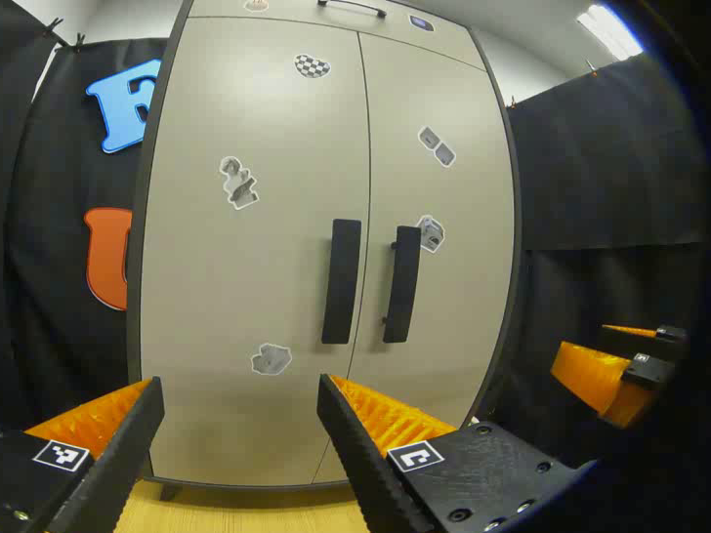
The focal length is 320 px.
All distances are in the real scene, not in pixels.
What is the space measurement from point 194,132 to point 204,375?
0.304m

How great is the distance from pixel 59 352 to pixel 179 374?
569mm

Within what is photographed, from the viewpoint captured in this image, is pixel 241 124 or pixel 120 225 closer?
pixel 241 124

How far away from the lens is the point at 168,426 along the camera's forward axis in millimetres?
284

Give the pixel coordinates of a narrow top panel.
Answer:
[312,3]

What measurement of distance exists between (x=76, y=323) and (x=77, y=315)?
0.079ft

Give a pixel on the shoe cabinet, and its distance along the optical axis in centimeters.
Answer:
(253, 281), 30.5 centimeters

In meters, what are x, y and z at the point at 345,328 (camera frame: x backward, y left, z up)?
(-0.316, 0.008, -0.071)

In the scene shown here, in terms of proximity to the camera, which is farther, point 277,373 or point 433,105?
point 433,105

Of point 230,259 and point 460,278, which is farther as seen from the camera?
point 460,278

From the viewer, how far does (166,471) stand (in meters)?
0.287

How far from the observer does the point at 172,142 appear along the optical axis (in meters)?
0.258

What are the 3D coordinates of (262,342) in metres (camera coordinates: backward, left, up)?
(-0.315, 0.095, -0.093)

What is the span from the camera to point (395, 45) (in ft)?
1.151

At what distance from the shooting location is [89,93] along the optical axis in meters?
0.486

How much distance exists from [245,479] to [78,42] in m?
1.359

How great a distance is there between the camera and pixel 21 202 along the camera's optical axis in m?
0.409

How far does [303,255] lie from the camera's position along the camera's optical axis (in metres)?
0.322

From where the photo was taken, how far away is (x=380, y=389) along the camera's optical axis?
0.376 m
